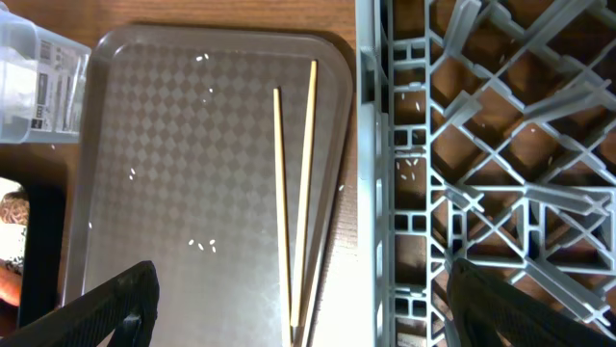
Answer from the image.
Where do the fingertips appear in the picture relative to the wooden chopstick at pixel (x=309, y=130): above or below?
Below.
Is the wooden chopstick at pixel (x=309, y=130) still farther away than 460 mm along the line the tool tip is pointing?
No.
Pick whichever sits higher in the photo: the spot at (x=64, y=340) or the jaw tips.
The jaw tips.
